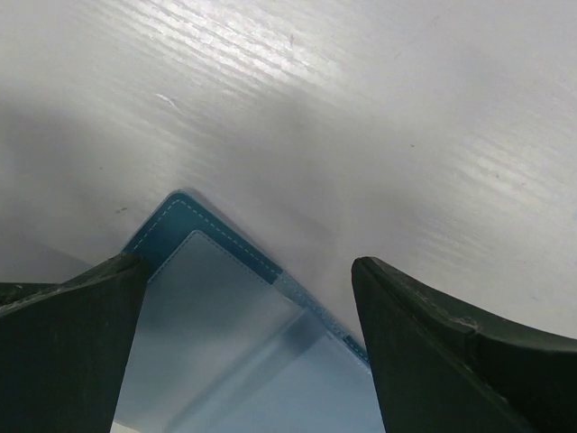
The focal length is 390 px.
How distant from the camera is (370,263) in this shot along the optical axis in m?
0.13

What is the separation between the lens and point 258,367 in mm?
183

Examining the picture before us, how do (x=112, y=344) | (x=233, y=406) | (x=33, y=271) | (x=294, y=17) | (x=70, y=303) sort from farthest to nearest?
(x=233, y=406) → (x=33, y=271) → (x=294, y=17) → (x=112, y=344) → (x=70, y=303)

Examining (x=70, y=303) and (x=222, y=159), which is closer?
(x=70, y=303)

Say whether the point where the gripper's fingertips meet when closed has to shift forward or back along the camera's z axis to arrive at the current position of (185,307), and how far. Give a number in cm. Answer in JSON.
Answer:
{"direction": "forward", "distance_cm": 2.4}

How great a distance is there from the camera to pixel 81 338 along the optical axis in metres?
0.09

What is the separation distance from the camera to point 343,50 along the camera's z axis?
15.0 cm

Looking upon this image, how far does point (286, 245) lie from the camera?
17.0 cm

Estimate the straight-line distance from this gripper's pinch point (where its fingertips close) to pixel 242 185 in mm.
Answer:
34

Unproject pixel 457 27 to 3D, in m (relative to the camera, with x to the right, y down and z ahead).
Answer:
(0.063, -0.071, 0.150)

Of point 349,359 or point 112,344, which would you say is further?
point 349,359

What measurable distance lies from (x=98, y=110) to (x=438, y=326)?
14.3cm

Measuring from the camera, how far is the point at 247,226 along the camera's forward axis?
167 mm

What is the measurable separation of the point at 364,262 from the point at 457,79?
0.08 metres

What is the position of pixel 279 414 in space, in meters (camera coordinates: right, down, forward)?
(-0.004, 0.098, 0.193)

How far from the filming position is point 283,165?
0.16 meters

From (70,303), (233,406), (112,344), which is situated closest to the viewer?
(70,303)

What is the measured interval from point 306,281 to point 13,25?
158mm

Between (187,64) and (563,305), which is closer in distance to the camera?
(187,64)

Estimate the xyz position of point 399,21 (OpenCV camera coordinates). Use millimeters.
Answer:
(41, -73, 149)

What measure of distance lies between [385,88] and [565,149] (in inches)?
3.05

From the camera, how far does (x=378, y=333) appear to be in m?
0.12

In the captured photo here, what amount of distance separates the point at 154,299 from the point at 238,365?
51 mm

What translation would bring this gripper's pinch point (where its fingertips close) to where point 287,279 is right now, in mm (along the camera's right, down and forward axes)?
(15, 10, 24)

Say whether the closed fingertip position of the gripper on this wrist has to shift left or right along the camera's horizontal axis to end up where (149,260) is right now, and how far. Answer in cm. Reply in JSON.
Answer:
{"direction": "left", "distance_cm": 4.5}

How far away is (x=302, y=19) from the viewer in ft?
0.48

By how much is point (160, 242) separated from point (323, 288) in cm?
7.4
